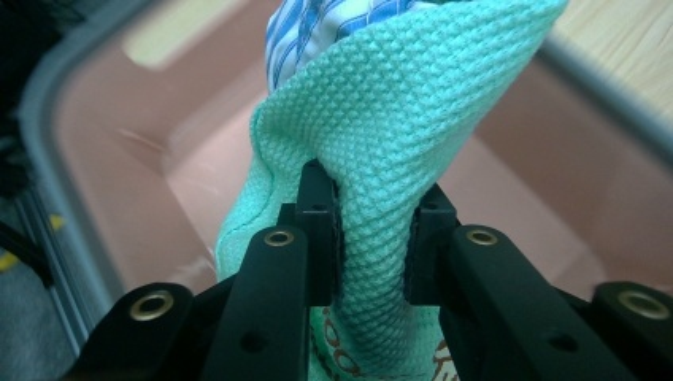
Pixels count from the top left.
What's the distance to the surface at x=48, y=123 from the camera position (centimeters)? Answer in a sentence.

Looking through the camera, the surface at x=48, y=123 is about 17.8 cm away.

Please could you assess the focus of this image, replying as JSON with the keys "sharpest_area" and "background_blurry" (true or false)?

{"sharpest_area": "the gripper and the cloth it holds", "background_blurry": true}

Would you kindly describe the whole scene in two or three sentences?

A black two-jawed gripper is holding a bunched teal cloth, with a blue-and-white striped fabric just behind it at the top. Below is a pinkish-brown bin with a grey rim. A pale wood-grain surface shows at the upper right, and the left edge is dark and cluttered.

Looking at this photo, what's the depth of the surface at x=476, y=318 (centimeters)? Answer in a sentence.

The distance between the lens and the surface at x=476, y=318 is 6.5 cm.

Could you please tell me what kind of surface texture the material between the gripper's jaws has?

A bumpy, waffle-like weave

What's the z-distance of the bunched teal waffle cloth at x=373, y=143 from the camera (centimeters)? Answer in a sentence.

The estimated depth of the bunched teal waffle cloth at x=373, y=143 from the camera is 8.1 cm.

